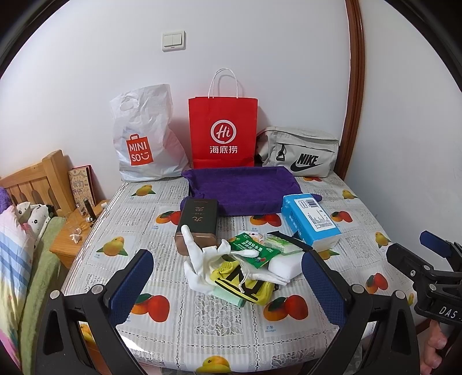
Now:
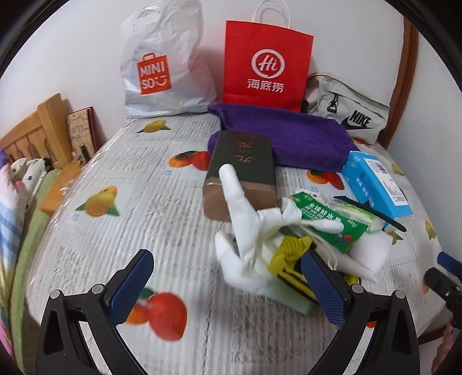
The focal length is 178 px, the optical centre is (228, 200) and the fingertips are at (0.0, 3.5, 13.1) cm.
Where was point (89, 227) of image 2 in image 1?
[108, 262]
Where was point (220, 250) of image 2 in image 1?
[185, 270]
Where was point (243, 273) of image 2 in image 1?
[198, 282]
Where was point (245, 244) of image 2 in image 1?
[196, 266]
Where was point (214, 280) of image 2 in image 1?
[184, 287]
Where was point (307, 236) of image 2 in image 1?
[237, 260]
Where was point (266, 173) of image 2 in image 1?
[210, 226]
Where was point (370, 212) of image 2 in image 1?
[288, 240]
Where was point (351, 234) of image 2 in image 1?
[266, 256]
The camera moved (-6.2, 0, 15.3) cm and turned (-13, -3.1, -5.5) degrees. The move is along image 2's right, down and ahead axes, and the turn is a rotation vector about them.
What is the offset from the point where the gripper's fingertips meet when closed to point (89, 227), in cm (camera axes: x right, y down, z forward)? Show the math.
Match in image 1: (108, 262)
Lens distortion: too large to triangulate
Depth by eye ~ 19.2 cm
Right of the camera ~ -19.6 cm
Down from the camera ~ 3.8 cm
Offset = (right, down, depth) - fingertips = (-19.6, 3.8, 19.2) - (0.0, 3.5, 13.1) = (-19.6, 0.3, 6.1) cm
Between the fingers? no
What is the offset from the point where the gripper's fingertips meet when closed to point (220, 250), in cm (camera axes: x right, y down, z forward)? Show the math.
Match in image 1: (185, 270)
Lens distortion: too large to triangulate
Depth by eye ~ 17.6 cm
Right of the camera ~ -0.8 cm
Down from the camera ~ 5.1 cm
Offset = (right, down, depth) - fingertips = (-0.8, 5.1, 17.6) - (0.0, 3.5, 13.1) = (-0.8, 1.6, 4.5) cm
Between the fingers? no
